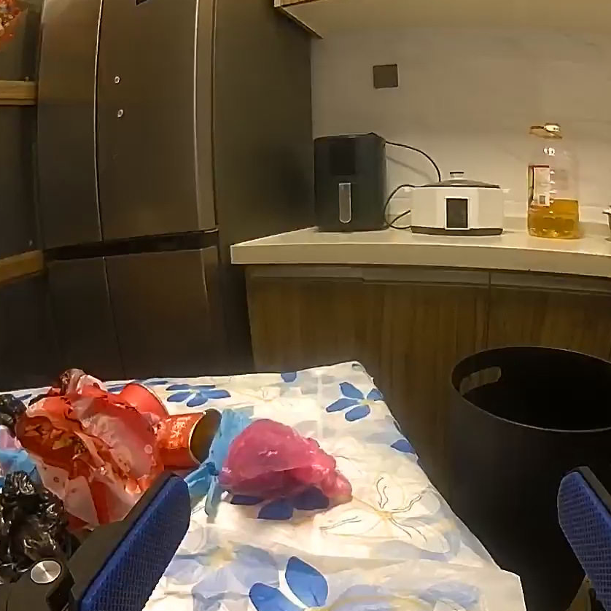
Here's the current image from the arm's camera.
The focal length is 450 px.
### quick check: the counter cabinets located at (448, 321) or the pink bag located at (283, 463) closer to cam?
pink bag

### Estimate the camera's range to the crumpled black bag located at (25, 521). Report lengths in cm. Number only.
25.7

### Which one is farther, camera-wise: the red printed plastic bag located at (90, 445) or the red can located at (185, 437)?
red can

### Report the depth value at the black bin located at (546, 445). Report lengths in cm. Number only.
36.7

